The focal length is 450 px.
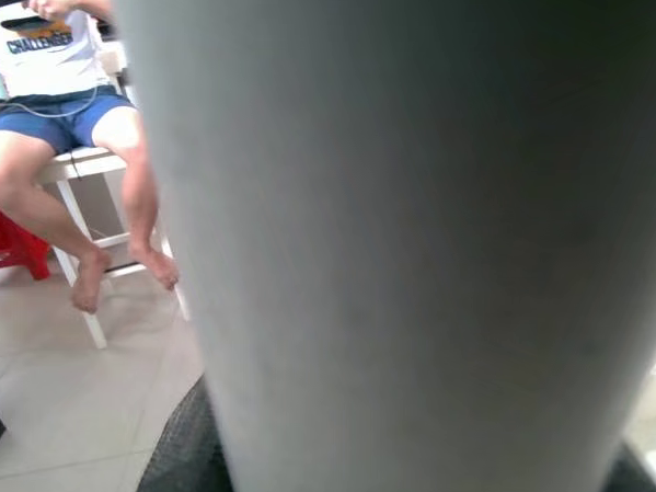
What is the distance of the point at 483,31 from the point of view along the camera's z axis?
38 millimetres

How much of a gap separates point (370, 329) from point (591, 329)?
2.5 cm

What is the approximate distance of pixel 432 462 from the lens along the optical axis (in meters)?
0.057

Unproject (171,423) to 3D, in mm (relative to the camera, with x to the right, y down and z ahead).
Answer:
(-25, 28, 69)

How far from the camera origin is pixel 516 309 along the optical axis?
0.156 ft

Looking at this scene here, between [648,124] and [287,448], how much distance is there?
0.185 feet

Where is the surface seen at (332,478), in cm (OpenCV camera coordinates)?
(0.1, 3.2, 6.0)

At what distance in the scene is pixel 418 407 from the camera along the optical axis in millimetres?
53

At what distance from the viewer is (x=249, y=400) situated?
61mm

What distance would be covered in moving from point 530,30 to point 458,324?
0.029 m

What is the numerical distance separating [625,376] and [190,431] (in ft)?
0.199

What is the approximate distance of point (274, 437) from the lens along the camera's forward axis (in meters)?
0.061

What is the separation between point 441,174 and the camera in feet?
0.140

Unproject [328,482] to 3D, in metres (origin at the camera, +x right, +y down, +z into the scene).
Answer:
(0.000, 0.033, 0.061)

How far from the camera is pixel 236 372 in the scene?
0.199 feet

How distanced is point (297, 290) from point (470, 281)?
0.75 inches

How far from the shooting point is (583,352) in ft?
0.166

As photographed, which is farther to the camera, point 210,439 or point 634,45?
point 210,439

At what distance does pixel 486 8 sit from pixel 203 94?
2.9 cm

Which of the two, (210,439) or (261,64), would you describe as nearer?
(261,64)
